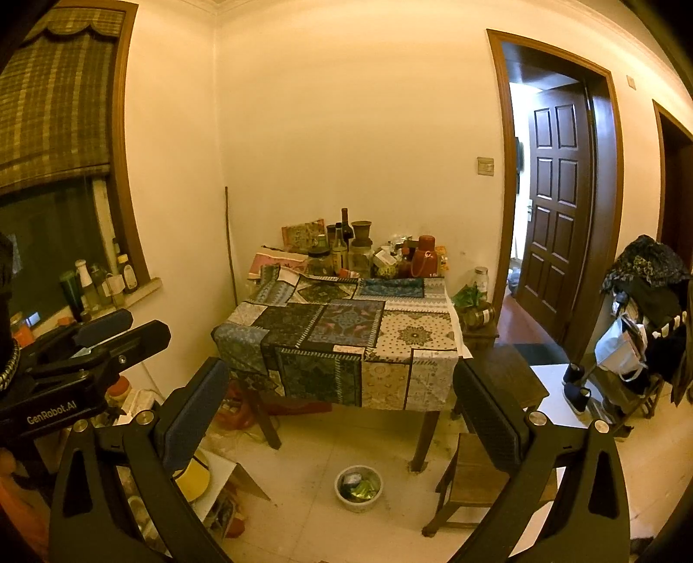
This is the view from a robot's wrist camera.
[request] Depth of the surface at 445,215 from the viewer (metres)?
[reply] ~1.15 m.
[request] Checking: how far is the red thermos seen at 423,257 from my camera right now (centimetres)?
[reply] ~93 cm.
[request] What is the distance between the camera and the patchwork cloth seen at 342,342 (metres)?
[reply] ~0.72 m.
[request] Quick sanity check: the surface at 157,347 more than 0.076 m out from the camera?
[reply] Yep.
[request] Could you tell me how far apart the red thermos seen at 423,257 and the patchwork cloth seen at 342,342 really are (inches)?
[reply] ~18 in.
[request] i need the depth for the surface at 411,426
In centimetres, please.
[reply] ~116 cm.
